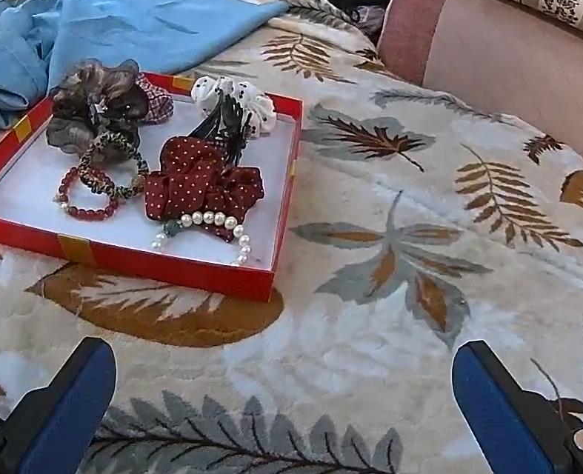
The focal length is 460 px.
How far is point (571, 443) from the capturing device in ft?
0.238

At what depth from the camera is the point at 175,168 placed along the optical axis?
35.3 cm

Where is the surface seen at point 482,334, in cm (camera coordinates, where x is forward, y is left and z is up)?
(32.4, -14.7, -7.6)

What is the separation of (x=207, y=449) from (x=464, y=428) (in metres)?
0.158

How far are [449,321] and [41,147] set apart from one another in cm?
39.5

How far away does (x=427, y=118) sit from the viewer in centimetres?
57.3

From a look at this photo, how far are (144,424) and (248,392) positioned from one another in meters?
0.064

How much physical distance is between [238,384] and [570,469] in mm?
218

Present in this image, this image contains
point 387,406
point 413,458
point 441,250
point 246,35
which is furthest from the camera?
point 246,35

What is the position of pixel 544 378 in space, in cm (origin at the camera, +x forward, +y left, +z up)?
(29.6, -19.1, -10.9)

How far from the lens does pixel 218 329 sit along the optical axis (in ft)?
0.944

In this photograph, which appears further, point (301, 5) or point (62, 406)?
point (301, 5)

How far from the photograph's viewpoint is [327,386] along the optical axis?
0.887 feet

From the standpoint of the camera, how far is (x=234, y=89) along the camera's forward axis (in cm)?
43.6

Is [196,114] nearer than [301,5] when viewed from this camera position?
Yes

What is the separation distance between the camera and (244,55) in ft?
2.062

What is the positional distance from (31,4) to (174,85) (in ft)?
1.632

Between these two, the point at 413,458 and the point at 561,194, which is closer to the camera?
the point at 413,458

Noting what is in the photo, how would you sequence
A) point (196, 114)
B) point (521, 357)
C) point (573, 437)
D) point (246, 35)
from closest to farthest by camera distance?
point (573, 437)
point (521, 357)
point (196, 114)
point (246, 35)

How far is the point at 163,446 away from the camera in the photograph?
227 millimetres

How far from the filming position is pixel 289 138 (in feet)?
1.535

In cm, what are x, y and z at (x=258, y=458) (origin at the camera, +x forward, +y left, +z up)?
(23.1, 1.8, -12.2)

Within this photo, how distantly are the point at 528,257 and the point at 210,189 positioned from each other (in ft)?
0.983
